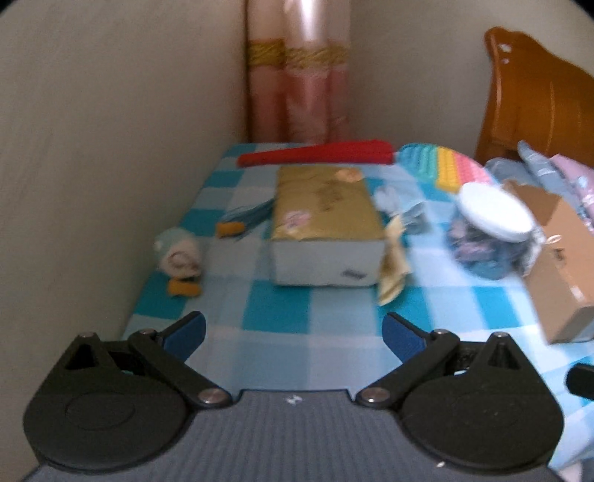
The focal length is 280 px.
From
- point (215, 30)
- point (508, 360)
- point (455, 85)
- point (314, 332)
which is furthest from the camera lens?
point (455, 85)

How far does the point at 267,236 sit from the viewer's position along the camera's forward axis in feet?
1.007

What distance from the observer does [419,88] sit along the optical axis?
959 millimetres

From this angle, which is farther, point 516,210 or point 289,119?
point 289,119

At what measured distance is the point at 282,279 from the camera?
0.244 meters

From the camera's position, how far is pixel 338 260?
0.228m

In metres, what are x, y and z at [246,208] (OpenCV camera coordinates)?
(-0.063, -0.052, 0.351)

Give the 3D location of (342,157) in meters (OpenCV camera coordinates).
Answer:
(0.081, -0.158, 0.456)

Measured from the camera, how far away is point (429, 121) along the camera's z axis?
1.048 m

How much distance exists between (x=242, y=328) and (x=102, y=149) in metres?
0.187

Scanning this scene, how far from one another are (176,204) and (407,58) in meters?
1.114

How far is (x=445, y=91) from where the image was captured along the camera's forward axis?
941 mm

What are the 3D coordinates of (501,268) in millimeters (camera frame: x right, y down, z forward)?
(233, 23, 249)

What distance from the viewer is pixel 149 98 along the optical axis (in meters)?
0.218

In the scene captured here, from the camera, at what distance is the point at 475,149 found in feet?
3.368

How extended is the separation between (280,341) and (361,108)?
1123mm

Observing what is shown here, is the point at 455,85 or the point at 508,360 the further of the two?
the point at 455,85

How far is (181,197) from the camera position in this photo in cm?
33.2

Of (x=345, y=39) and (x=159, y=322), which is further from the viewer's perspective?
(x=345, y=39)

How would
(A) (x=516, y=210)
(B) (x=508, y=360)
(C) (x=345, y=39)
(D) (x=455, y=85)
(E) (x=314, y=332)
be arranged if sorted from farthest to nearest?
(D) (x=455, y=85)
(C) (x=345, y=39)
(A) (x=516, y=210)
(E) (x=314, y=332)
(B) (x=508, y=360)

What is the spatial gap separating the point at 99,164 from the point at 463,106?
1.346 metres

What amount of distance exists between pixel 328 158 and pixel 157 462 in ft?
1.544

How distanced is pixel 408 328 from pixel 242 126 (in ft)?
1.986
